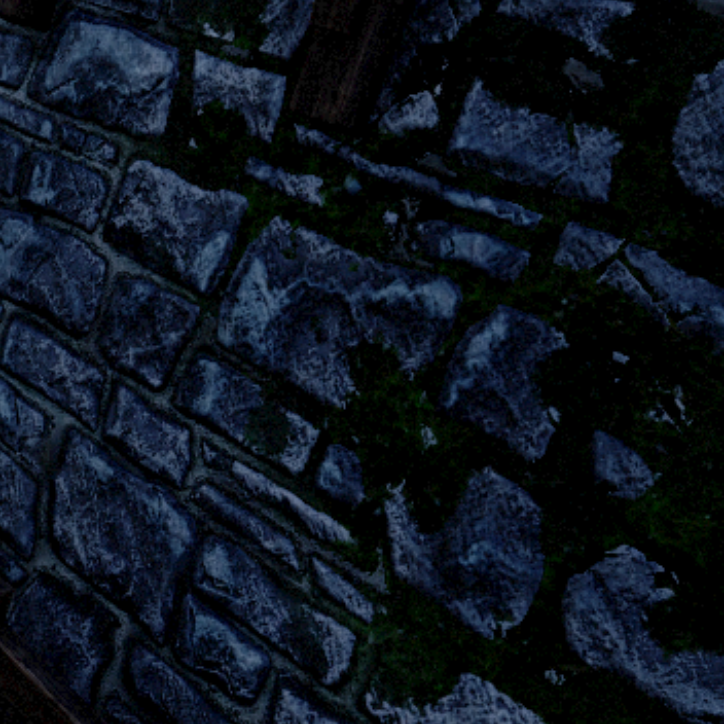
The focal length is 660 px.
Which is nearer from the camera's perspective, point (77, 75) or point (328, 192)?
point (328, 192)

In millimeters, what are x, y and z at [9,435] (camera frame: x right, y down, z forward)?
(-1603, 336, 3050)

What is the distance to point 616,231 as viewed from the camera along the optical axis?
1.78 m

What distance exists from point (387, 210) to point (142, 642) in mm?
1943

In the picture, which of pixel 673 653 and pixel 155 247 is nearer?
pixel 673 653

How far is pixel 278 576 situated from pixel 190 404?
28.5 inches

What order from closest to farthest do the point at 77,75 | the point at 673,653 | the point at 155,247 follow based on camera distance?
the point at 673,653 < the point at 155,247 < the point at 77,75

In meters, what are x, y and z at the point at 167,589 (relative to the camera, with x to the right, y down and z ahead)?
(-0.75, 0.89, 2.59)

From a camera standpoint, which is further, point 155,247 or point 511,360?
point 155,247

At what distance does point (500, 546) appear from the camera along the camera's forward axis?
1947mm

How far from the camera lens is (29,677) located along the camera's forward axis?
2.47 meters

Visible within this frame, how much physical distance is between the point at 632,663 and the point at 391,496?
2.70 ft

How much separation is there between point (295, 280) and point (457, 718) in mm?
1498

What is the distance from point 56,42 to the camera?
9.44ft

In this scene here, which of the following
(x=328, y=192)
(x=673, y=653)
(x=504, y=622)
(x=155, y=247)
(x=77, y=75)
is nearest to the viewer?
(x=673, y=653)

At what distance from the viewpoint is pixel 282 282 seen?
2318 millimetres

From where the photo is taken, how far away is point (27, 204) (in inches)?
117

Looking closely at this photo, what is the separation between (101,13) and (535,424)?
7.93 ft

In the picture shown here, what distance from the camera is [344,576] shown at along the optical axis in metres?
2.21

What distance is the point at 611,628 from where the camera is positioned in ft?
5.90

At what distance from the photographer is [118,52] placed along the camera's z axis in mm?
2699

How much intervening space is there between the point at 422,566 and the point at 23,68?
2751 mm

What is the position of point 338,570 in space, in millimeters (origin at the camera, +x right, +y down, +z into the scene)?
(-76, 703, 2216)
